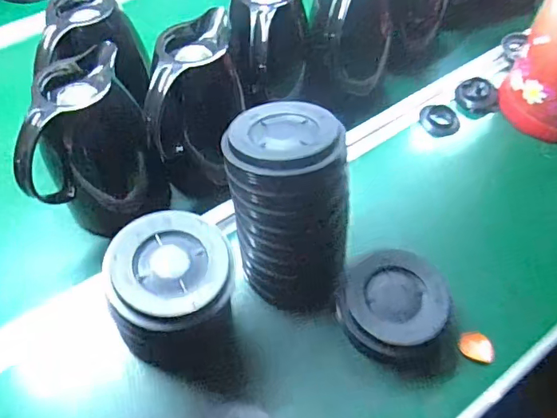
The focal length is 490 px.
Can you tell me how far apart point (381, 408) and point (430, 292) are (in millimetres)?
133

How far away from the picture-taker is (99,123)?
0.53m

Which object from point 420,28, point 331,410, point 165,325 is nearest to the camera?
point 165,325

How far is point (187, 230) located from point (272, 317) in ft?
0.48

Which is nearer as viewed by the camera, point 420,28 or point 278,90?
point 278,90

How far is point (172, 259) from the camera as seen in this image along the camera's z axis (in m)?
0.46

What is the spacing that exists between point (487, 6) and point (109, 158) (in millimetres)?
745

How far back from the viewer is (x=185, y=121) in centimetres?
57.4

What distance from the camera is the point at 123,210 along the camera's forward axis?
0.60 m

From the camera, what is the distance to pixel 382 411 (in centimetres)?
50.3

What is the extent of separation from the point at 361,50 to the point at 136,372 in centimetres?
51.6

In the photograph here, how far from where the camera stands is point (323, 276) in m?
0.53

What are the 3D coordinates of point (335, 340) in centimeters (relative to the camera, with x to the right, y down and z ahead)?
(6.3, 14.4, 53.4)

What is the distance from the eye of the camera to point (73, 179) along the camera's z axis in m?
0.55

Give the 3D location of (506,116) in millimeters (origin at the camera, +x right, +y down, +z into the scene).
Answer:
(346, -140, 739)

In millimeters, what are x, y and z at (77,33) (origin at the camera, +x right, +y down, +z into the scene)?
(-237, -206, 572)

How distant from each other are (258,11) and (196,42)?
7.9 cm

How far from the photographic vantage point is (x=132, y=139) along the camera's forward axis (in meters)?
0.56

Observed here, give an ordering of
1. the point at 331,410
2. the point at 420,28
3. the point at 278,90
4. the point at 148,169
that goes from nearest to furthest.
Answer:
1. the point at 331,410
2. the point at 148,169
3. the point at 278,90
4. the point at 420,28

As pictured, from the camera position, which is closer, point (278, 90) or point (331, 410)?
point (331, 410)

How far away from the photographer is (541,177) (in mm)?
741

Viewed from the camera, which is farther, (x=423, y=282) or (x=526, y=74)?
(x=526, y=74)

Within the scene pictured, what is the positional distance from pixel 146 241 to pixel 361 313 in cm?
23.5
